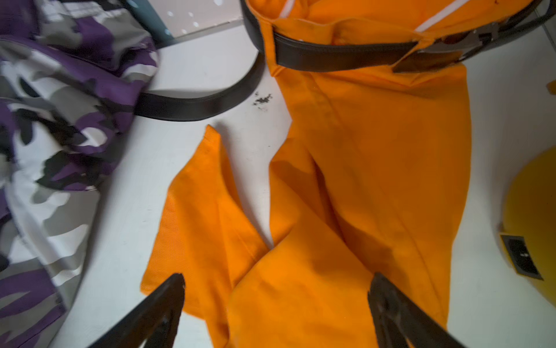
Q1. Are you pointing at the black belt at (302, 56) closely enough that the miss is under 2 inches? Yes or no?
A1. no

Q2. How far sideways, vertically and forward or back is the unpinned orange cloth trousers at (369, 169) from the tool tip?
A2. Along the gripper's own axes, the unpinned orange cloth trousers at (369, 169) are offset from the fingertips by 3.3 inches to the right, 0.4 inches up and 3.9 inches forward.

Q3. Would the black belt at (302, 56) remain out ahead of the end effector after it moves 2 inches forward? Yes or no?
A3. yes

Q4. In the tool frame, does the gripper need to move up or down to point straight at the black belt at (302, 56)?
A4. In the gripper's frame, the vertical direction toward the black belt at (302, 56) is up.

